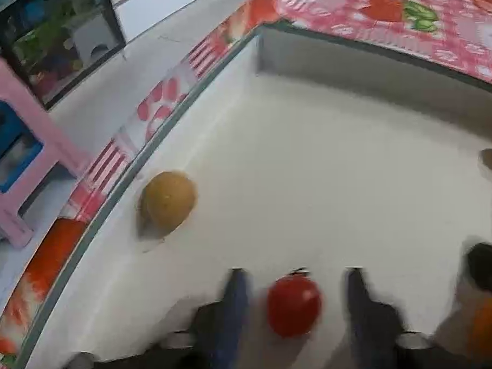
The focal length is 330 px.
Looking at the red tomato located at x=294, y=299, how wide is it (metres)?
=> 0.02 m
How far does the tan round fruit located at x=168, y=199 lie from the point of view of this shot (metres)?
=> 0.15 m
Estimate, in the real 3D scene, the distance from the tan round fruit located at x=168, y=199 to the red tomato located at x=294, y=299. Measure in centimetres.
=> 7 cm
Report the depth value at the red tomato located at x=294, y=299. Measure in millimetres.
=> 123 mm
